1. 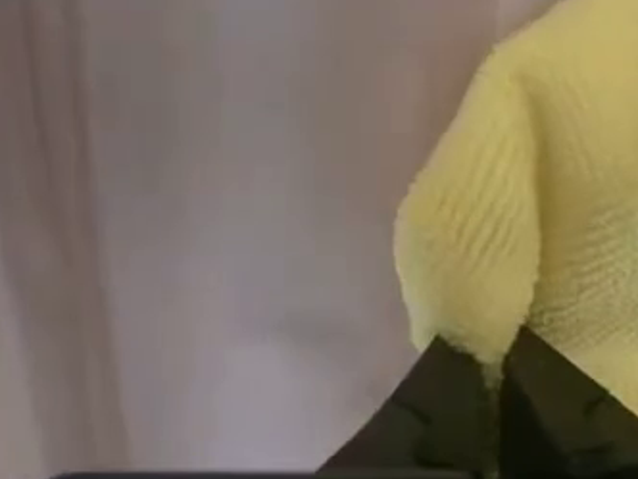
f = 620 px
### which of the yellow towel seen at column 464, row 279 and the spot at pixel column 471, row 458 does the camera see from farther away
the yellow towel seen at column 464, row 279

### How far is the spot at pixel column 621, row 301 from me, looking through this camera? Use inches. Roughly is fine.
approx. 4 in

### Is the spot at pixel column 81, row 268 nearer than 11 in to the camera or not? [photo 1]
yep

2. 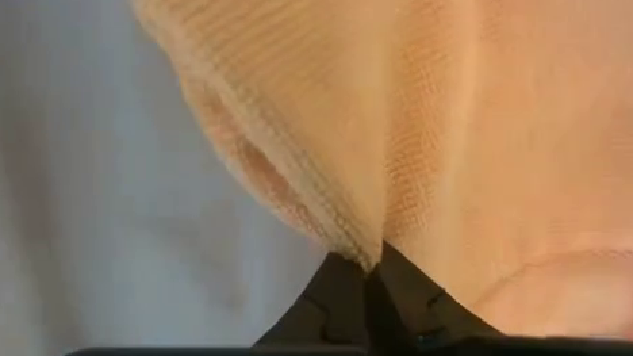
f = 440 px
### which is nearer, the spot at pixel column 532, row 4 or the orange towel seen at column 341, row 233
the orange towel seen at column 341, row 233

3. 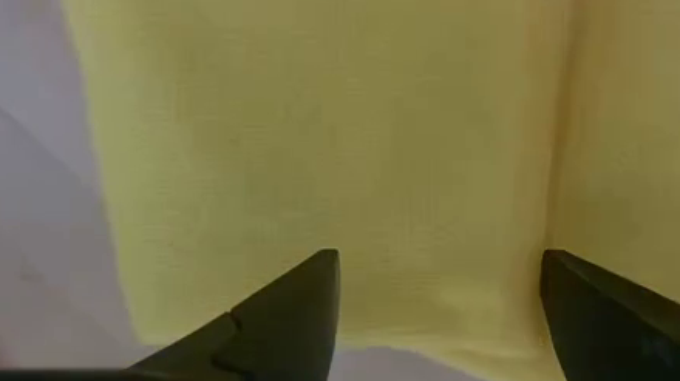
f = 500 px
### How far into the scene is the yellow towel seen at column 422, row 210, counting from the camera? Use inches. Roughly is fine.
approx. 5 in

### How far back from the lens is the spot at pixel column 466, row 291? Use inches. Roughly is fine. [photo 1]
approx. 4 in

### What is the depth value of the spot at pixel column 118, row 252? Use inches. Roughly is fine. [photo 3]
approx. 6 in

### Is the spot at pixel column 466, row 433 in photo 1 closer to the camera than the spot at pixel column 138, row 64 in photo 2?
yep

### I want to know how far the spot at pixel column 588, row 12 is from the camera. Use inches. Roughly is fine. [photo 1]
approx. 4 in

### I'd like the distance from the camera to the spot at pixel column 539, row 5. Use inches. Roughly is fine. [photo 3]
approx. 4 in

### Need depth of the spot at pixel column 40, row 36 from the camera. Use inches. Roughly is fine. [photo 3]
approx. 5 in

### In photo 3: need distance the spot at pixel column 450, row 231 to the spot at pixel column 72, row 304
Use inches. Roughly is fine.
approx. 5 in

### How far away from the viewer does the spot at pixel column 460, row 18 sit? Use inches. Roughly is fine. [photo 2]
approx. 5 in

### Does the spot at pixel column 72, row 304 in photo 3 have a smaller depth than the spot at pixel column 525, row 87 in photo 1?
nope

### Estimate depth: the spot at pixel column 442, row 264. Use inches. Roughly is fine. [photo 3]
approx. 5 in

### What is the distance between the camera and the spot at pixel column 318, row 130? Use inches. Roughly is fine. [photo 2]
approx. 4 in

